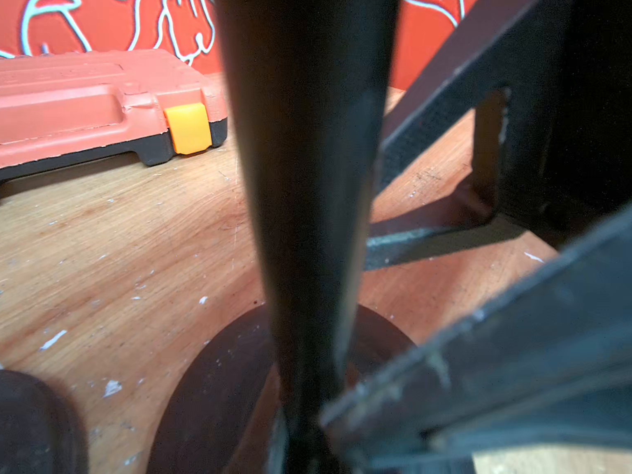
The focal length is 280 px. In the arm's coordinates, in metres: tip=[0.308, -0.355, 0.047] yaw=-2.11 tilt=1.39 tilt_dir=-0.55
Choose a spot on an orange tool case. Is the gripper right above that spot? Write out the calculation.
Orange tool case: pixel (9, 119)
Where the gripper would land: (308, 418)
Offset right in the picture ≈ -0.226 m
Offset up in the picture ≈ 0.162 m
Picture right, in the arm's axes = (cos(yaw), sin(yaw)) = (cos(-2.11), sin(-2.11)) = (-0.513, -0.858)
Picture up, in the arm's axes = (-sin(yaw), cos(yaw)) = (0.858, -0.513)
Move = offset right × picture right + offset up × picture up = -0.226 × (-0.513, -0.858) + 0.162 × (0.858, -0.513) = (0.255, 0.111) m
Target = tip + move = (0.308, -0.355) + (0.255, 0.111) = (0.563, -0.244) m
Distance to move = √(0.255² + 0.111²) = 0.278 m
Lined up (within 0.02 m)? 0.278 ≥ 0.02, so no
